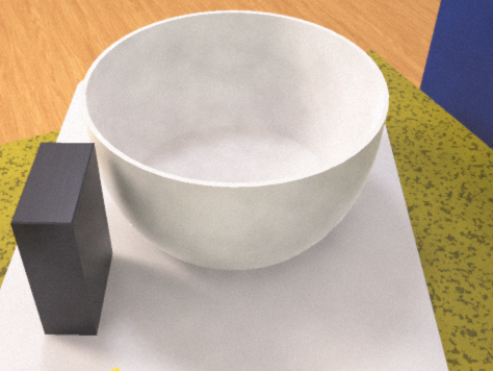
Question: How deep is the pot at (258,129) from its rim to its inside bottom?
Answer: 100 mm

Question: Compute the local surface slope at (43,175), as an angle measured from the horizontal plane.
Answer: 0 degrees

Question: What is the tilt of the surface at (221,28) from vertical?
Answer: 1 degree

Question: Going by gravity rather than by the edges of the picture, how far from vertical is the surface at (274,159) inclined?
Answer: 90 degrees

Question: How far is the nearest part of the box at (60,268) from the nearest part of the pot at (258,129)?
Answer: 4 mm

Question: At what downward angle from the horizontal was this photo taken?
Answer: 43 degrees

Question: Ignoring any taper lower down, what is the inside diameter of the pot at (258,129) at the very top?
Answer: 206 mm

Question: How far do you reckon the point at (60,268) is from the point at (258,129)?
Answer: 253 mm

